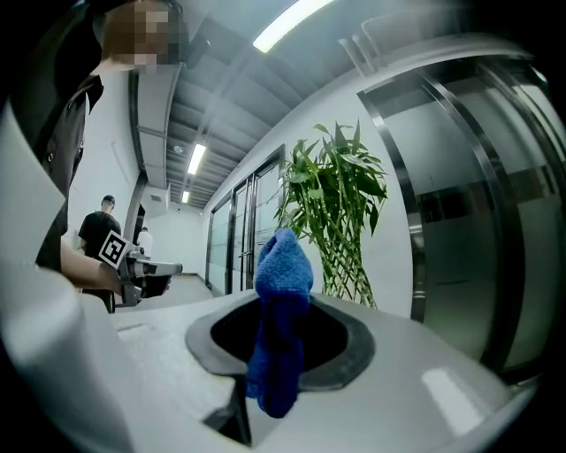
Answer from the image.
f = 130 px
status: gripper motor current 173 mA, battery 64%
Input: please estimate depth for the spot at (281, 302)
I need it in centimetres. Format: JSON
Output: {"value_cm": 7}
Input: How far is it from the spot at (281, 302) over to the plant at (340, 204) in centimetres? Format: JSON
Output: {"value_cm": 55}
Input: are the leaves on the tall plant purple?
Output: No, they're green.
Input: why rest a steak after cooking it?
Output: Resting lets the juices settle so less runs out when you cut it.
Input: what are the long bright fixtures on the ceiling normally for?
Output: Lighting the room
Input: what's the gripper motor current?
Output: The gripper motor current is 173 mA.
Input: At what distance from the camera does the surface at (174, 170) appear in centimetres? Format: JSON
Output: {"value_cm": 319}
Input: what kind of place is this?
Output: It looks like an indoor office corridor with white walls and glass doors.
